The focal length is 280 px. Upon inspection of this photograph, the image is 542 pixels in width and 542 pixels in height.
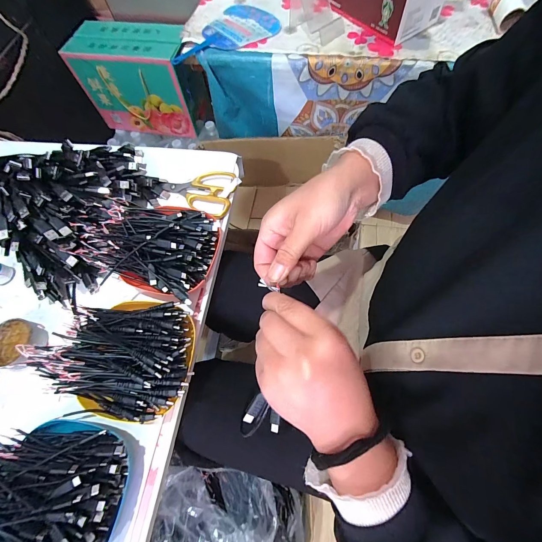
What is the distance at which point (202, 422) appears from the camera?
0.36 m

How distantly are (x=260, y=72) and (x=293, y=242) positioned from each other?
1.787 feet

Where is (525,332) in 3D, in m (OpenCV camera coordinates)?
(0.161, 0.039, 0.177)

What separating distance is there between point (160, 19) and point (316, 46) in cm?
54.6

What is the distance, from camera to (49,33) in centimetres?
71.5

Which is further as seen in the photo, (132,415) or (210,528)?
(210,528)

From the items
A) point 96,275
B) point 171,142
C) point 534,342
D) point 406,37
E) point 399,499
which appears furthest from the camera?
point 171,142

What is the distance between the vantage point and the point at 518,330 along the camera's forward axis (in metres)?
0.18

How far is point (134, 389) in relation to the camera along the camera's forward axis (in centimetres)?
30.4

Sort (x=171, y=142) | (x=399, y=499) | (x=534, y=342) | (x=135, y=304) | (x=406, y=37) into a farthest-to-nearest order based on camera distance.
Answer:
(x=171, y=142) > (x=406, y=37) > (x=135, y=304) > (x=399, y=499) > (x=534, y=342)

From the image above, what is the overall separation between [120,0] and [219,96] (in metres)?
0.44

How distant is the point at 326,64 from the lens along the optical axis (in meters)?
0.57

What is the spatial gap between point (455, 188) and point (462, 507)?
0.23 meters

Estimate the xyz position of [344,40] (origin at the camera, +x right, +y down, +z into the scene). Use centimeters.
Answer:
(15.4, -48.1, 58.0)

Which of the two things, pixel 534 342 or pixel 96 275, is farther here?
pixel 96 275

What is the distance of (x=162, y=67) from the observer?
73.1 centimetres

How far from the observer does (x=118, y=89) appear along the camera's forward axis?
80.2 cm

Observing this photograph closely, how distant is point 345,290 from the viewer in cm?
43.6

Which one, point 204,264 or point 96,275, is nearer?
point 204,264

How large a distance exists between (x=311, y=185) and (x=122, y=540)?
41.7 centimetres

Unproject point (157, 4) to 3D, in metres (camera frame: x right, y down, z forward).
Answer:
(-0.313, -0.734, 0.765)

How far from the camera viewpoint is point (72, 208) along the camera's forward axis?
0.39 metres

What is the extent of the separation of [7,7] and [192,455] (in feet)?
3.29
